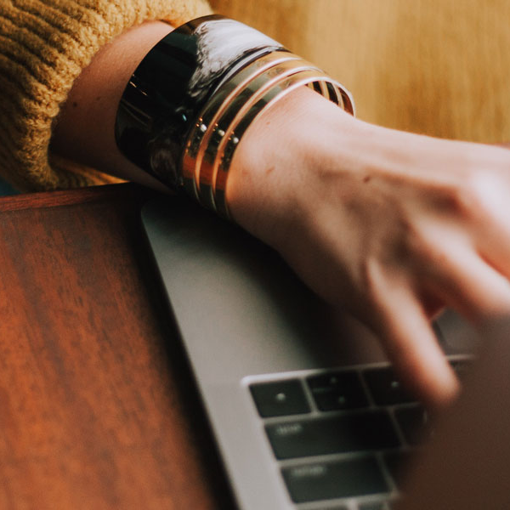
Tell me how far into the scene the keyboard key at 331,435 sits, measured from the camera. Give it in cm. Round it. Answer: 34
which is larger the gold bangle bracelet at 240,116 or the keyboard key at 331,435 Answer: gold bangle bracelet
